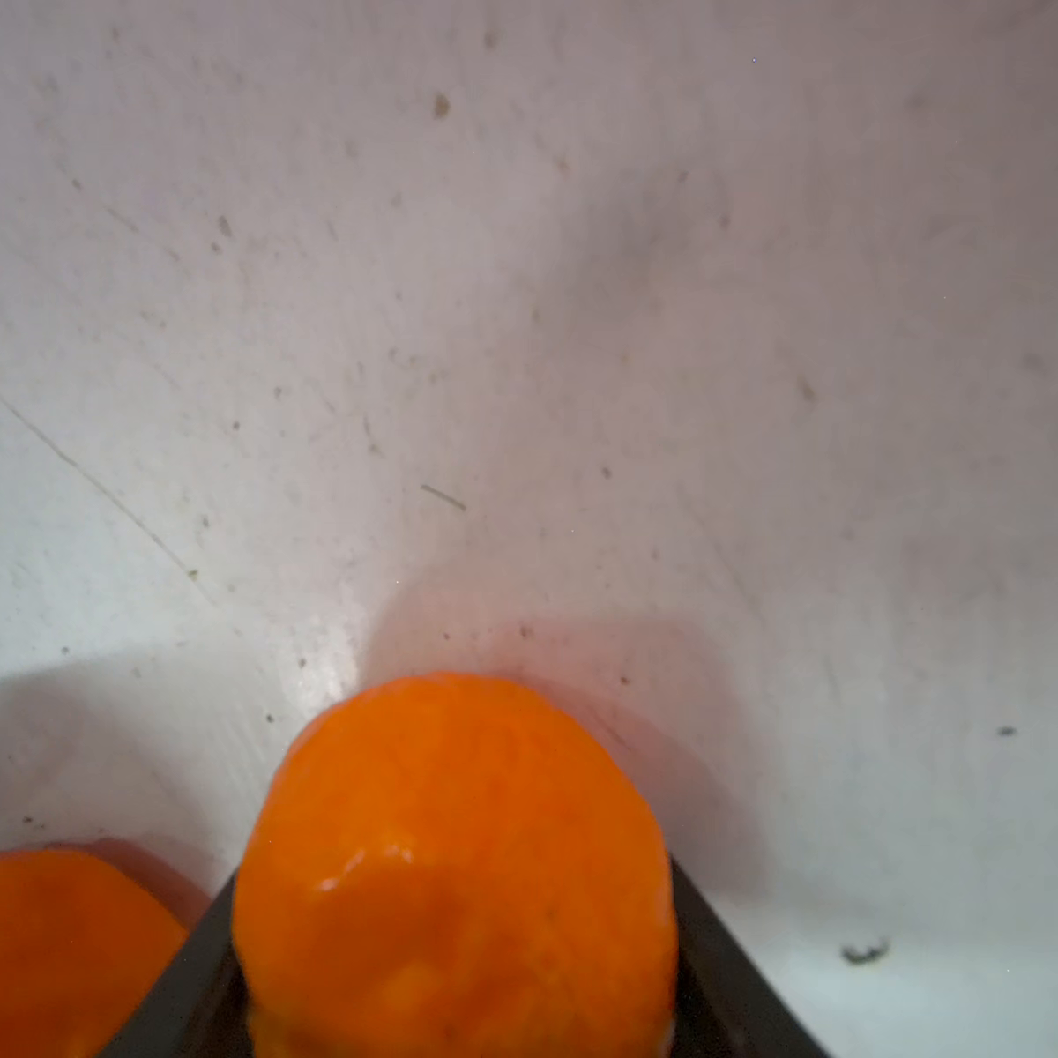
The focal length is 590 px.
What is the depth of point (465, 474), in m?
0.089
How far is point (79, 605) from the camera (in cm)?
10.8
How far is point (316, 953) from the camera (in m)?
0.065
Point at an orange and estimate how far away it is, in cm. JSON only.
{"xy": [376, 868], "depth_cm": 6.5}
